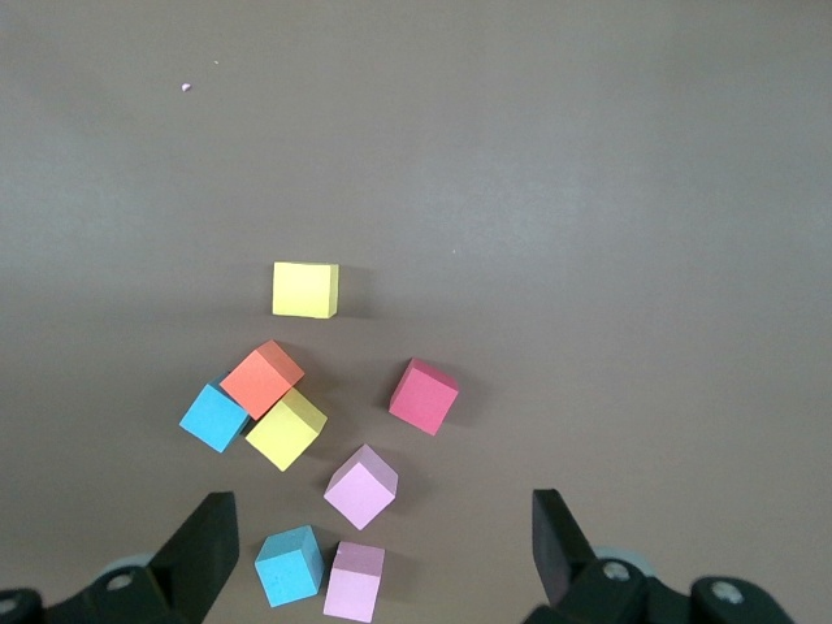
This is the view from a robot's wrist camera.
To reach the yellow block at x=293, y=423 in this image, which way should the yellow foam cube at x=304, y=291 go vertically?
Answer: down
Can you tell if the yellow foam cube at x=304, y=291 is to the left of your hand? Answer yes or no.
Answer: yes
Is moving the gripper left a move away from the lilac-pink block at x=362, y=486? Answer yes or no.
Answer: no
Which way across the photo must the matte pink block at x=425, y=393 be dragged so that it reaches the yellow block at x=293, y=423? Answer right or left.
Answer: left
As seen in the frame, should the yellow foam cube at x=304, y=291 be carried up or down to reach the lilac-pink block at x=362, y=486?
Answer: down
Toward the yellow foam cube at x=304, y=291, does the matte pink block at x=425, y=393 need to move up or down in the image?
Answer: up
